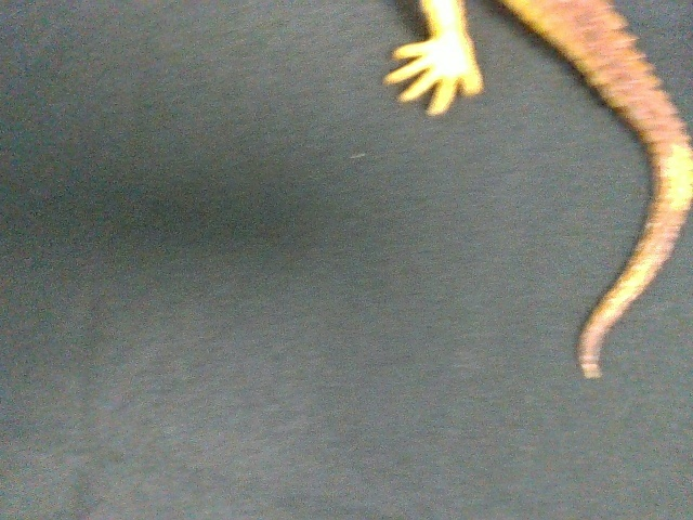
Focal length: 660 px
1. the camera and the spot at (649, 267) more than 0.17 m apart? (Y/N)
Y
2. What is the distance between the camera and the spot at (156, 349)?
0.224 m
3. What's the depth to the spot at (445, 333)?
0.221 m
4. What's the length of the vector from the spot at (649, 267) to the spot at (116, 87)?
0.186 m
5. Along the viewing direction, how far away is the spot at (116, 87)?
0.223 m
6. depth from camera for the spot at (83, 394)
0.225 m
7. i need the depth for the spot at (213, 348)
0.224 m
